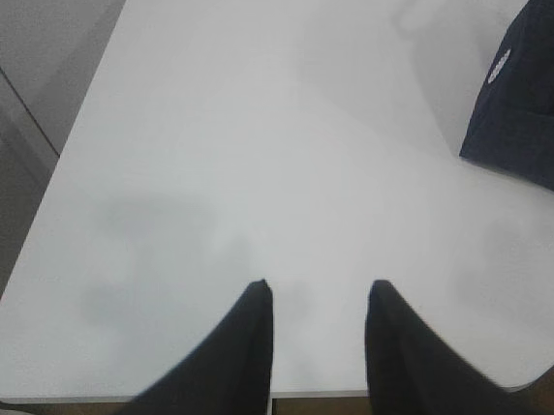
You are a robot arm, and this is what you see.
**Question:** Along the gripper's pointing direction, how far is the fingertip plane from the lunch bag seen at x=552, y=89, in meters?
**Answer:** 0.179

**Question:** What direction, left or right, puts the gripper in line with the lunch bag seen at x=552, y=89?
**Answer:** right

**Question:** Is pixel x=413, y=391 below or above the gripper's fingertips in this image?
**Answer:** below

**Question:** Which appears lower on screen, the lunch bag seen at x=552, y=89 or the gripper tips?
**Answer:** the gripper tips

